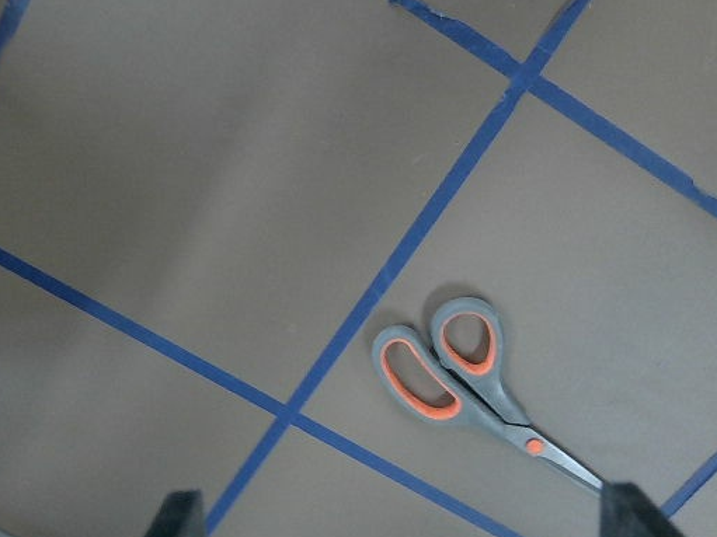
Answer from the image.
**What distance is the surface at column 93, row 505 from the camera at?
A) 214 mm
B) 432 mm
C) 872 mm**
B

**Is the surface at column 348, row 327 less than 200 mm out from the lens?
A) Yes
B) No**
B

**How far apart are the surface at column 348, row 327 and the surface at column 386, row 432 in real space, point to point?
A) 24 mm
B) 43 mm
C) 75 mm
D) 14 mm**
C

**Distance of the surface at column 86, row 100 from the lens?
A) 209 mm
B) 342 mm**
B

**How far into the scene is the surface at column 476, row 265, counting from the camera?
A) 234 mm
B) 367 mm**
B

